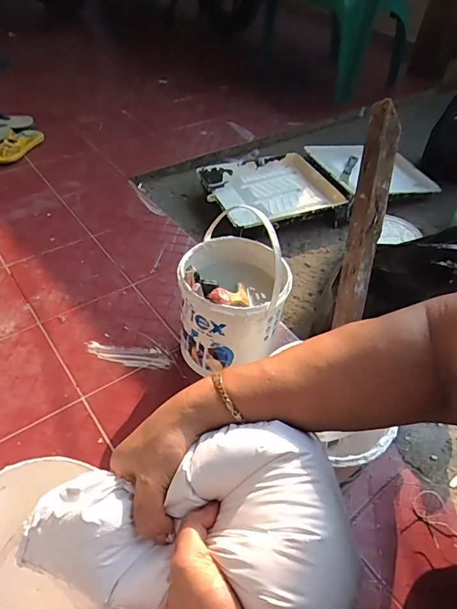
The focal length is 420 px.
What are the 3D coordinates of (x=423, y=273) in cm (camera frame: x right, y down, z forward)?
(29.7, -4.7, 64.2)

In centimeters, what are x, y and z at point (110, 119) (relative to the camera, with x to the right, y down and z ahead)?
(-39.8, -62.3, 141.3)

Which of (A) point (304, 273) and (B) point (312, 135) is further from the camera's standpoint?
(B) point (312, 135)

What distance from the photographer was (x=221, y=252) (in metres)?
0.73

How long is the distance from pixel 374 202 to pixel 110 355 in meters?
0.51

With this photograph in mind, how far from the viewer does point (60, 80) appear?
1.64 m

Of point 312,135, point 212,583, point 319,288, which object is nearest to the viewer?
point 212,583

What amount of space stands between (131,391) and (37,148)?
91.9cm

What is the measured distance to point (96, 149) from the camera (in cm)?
127.0

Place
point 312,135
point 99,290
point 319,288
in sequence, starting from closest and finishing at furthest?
point 99,290 < point 319,288 < point 312,135

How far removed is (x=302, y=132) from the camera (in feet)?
4.96

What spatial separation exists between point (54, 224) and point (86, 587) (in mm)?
843

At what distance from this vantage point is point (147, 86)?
5.093ft

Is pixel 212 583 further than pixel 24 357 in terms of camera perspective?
No

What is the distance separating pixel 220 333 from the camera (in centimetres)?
65.3

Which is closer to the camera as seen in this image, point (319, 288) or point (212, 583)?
point (212, 583)

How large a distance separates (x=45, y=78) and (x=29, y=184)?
0.79 meters

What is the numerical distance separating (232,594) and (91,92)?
1699 millimetres

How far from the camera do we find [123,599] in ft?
1.06

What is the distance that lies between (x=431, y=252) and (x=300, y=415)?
389 millimetres

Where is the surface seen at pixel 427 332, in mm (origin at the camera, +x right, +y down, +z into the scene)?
(148, 21, 314)

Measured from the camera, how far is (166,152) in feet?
4.22

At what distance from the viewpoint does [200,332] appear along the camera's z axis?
2.213 ft
